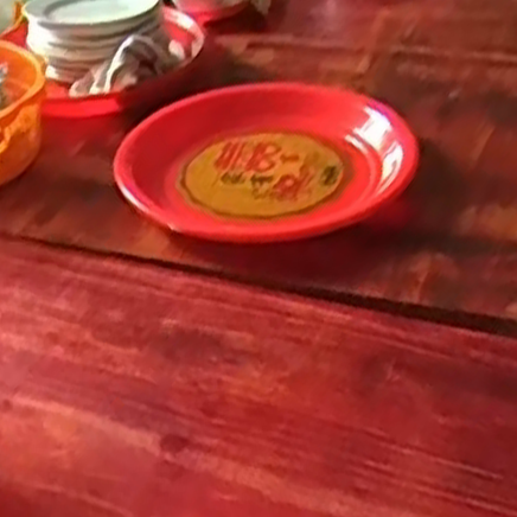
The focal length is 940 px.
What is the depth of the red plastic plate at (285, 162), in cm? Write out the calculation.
Endpoints: (111, 166), (418, 166)
Physical size ≈ 27.0 cm
Size in the image = 418 − 111 = 307 px
Distance from the camera = focal length × physical size / size in the image = 940 × 27.0 / 307 = 82.7 cm
